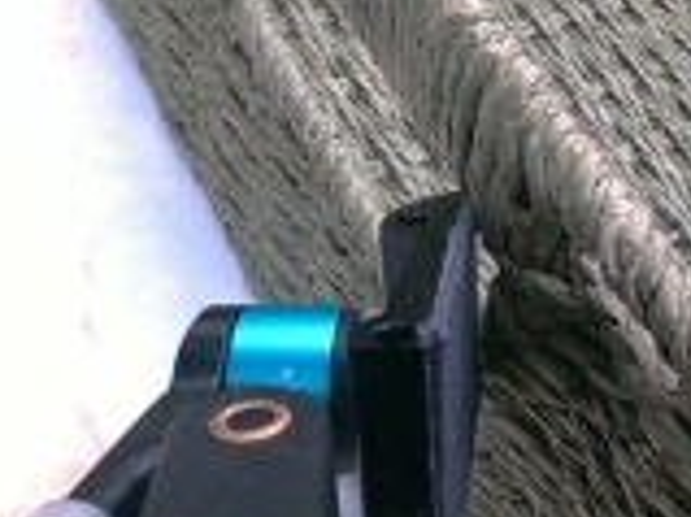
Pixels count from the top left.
From where the picture was taken, the spot at <236, 284> is about 23.5 centimeters away.
From where the picture was taken, the spot at <284, 454> is about 7.3 centimeters away.
From where the picture was taken, the spot at <171, 497> is about 6.8 centimeters away.
